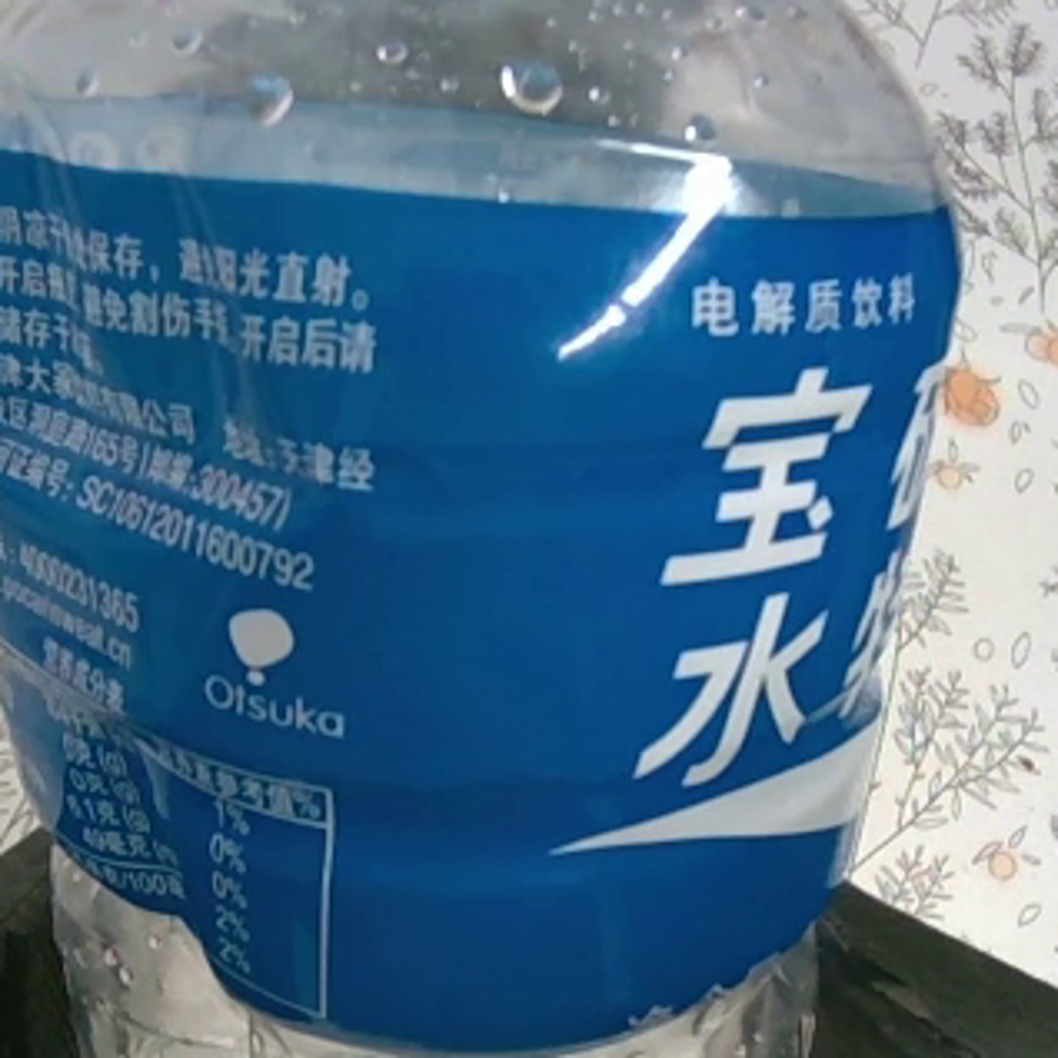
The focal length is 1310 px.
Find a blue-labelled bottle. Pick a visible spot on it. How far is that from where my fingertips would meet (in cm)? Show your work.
Where the fingertips would meet: at (420, 812), depth ~ 14.9 cm
Blue-labelled bottle: at (434, 247), depth ~ 5.7 cm
Forward = object depth - fingertip depth = 5.7 - 14.9 = -9.2 cm
Right of the fingertips ~ 0.0 cm
Down from the fingertips ~ -3.6 cm
Total distance = sqrt(forward**2 + right**2 + down**2) = sqrt((-9.2)**2 + 0.0**2 + (-3.6)**2) = 9.9 cm
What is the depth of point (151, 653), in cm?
6.8
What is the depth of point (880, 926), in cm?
10.0
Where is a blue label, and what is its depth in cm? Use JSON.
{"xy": [434, 547], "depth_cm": 6.1}
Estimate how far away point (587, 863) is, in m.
0.069
